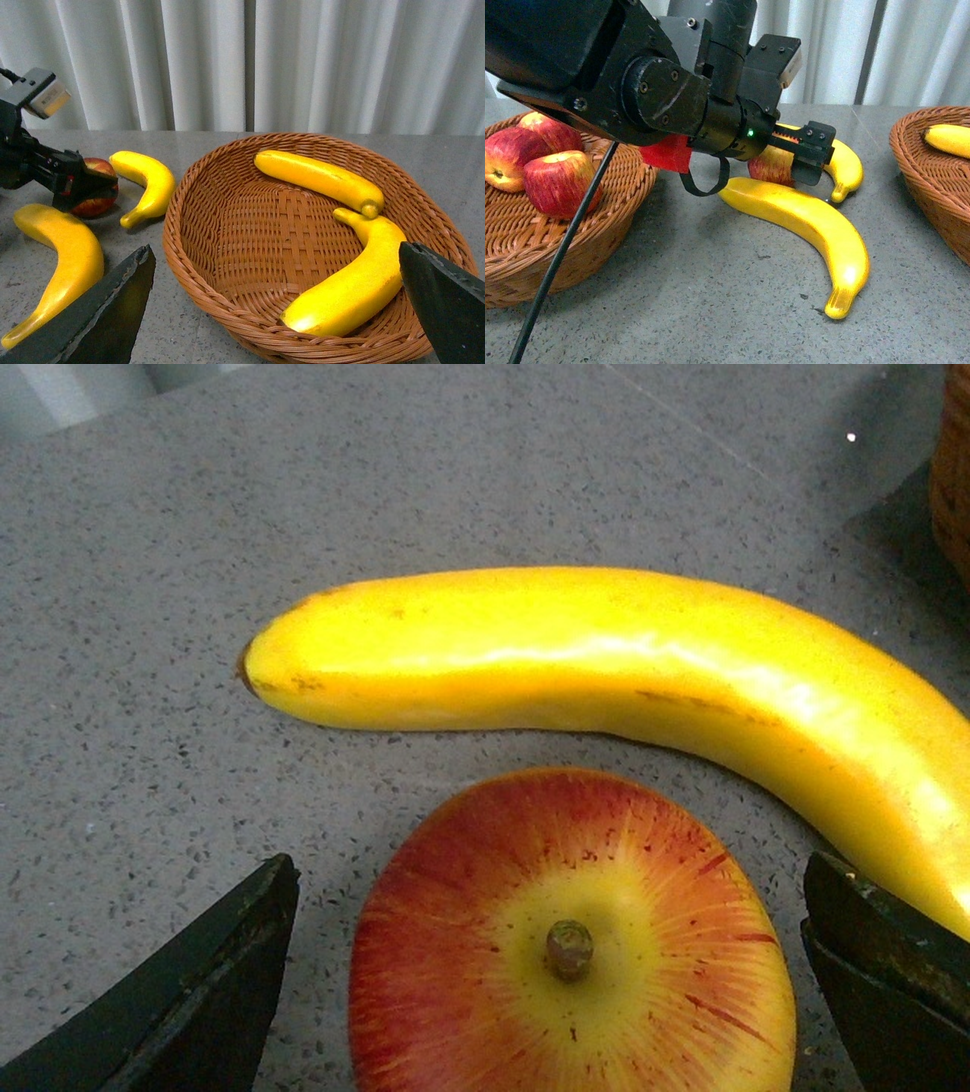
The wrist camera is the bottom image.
Query: How far away from the viewer does the apple @ (571,947) sit?
Result: Estimated at 80 millimetres.
